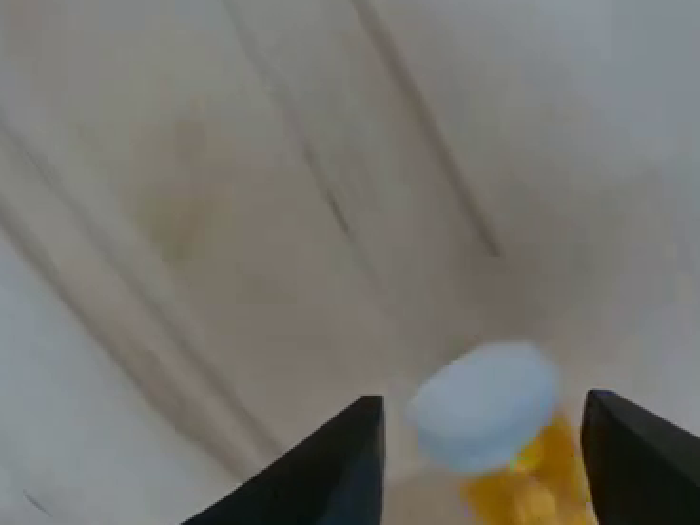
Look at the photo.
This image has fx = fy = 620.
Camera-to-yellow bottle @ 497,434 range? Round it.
about 5 in

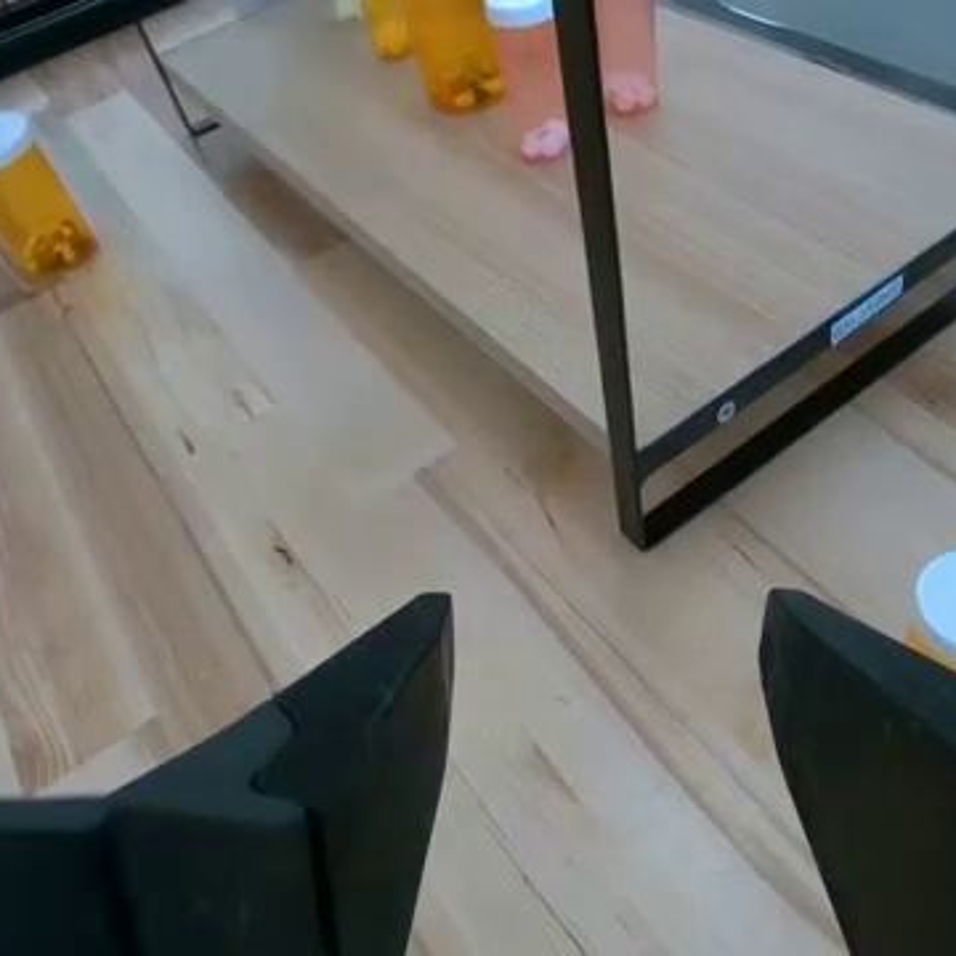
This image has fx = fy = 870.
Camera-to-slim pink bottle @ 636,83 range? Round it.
about 14 in

